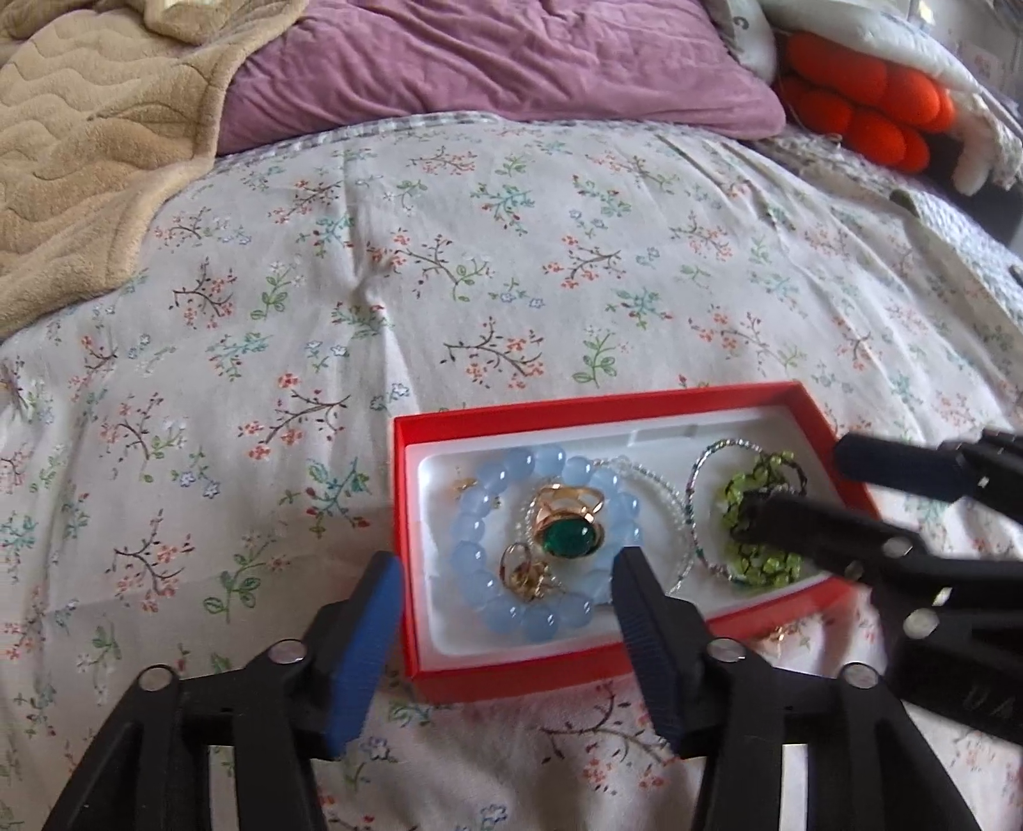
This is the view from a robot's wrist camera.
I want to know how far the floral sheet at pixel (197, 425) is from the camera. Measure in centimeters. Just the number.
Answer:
21.8
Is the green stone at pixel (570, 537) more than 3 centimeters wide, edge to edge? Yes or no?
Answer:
no
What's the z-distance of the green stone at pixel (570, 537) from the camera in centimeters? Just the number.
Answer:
15.2
